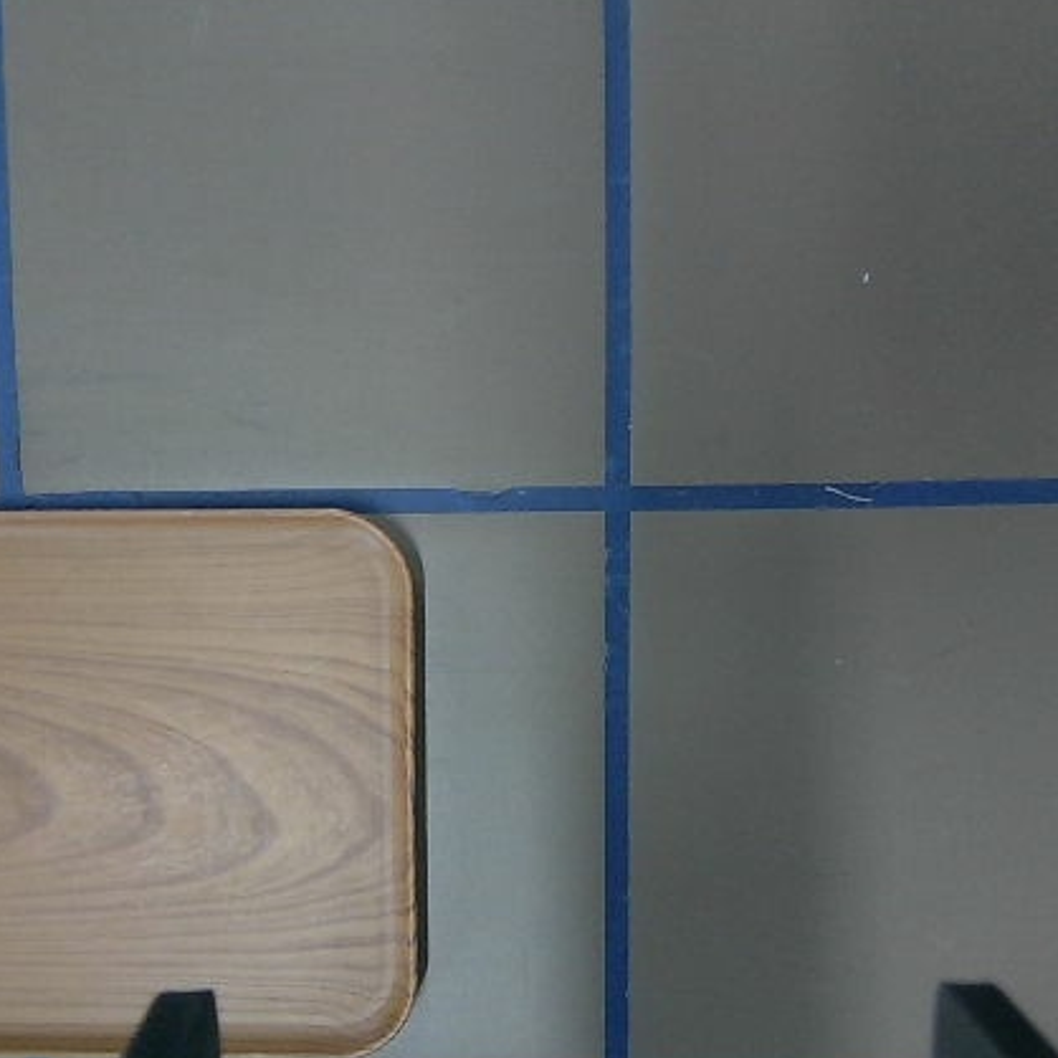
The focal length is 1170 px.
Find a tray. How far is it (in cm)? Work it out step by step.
Position in the image: (11, 775)
Endpoints: (40, 512), (40, 1051)
Span in the image = 1051 − 512 = 539 px
True span ≈ 22.6 cm
Depth = focal length × true span / span in the image = 1170 × 22.6 / 539 = 49.1 cm
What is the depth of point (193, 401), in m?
0.469
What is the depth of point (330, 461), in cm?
46.9
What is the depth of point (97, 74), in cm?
45.8
